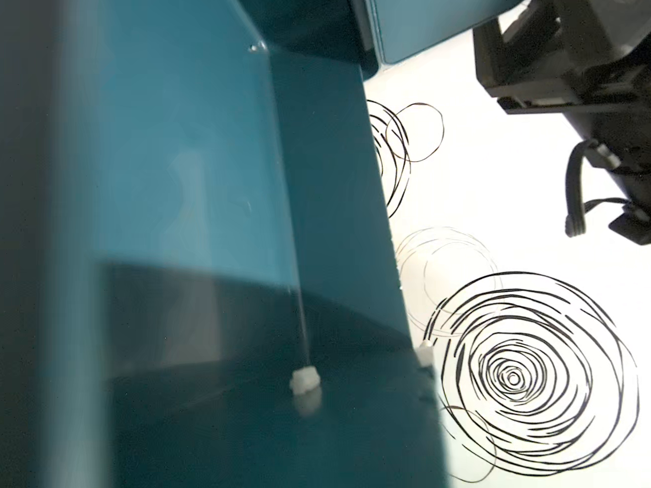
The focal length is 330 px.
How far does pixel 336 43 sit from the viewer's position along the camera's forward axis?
202 millimetres

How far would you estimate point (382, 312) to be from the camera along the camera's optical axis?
7.37 inches

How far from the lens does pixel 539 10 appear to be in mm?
217

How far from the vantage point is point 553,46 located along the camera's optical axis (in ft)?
0.696

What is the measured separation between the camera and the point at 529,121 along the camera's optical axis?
699mm

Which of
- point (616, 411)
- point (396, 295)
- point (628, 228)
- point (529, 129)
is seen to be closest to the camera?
point (396, 295)

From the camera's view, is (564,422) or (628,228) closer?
(628,228)

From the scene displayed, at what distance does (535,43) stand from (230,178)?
202 mm

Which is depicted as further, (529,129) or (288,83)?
(529,129)

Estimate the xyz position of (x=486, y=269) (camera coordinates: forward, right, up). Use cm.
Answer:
(67.9, 29.0, -4.6)

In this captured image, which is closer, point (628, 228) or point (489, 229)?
point (628, 228)

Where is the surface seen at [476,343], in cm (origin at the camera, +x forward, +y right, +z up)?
(66.7, 26.9, -17.3)

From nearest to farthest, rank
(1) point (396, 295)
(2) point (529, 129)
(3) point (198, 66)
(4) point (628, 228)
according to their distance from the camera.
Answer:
(3) point (198, 66)
(1) point (396, 295)
(4) point (628, 228)
(2) point (529, 129)

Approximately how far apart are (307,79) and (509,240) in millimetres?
588

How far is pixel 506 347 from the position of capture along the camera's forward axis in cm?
65.6

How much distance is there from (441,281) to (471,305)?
0.065 metres

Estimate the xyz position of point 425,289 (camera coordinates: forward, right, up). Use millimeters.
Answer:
(702, 189, -85)

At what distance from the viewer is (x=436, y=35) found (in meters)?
0.189

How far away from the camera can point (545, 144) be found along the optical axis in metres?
0.686

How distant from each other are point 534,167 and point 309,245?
0.635 metres

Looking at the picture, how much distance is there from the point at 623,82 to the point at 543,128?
586 millimetres

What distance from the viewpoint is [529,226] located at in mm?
672

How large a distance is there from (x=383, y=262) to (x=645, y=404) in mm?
662
